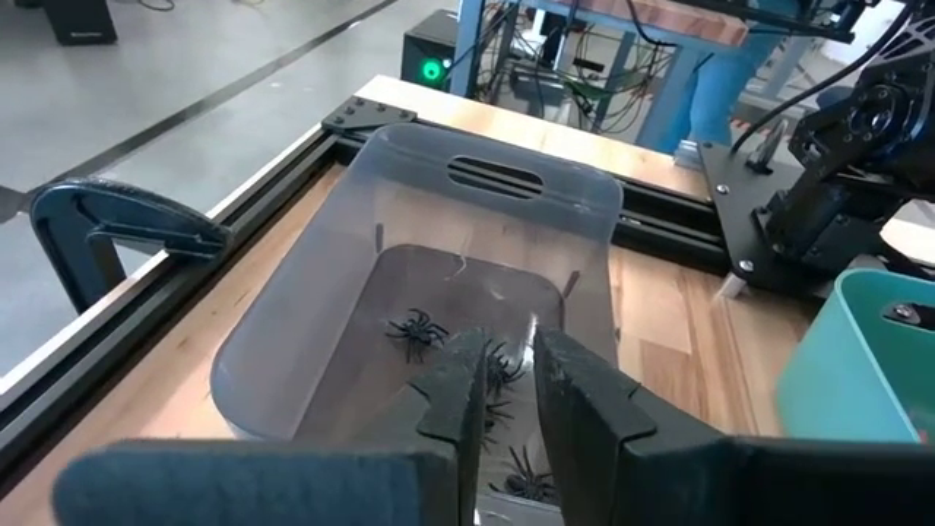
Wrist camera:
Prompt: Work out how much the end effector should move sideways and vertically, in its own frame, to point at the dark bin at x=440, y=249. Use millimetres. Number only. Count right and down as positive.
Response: -31, 41

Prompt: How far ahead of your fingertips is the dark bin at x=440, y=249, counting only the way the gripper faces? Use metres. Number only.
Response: 0.205

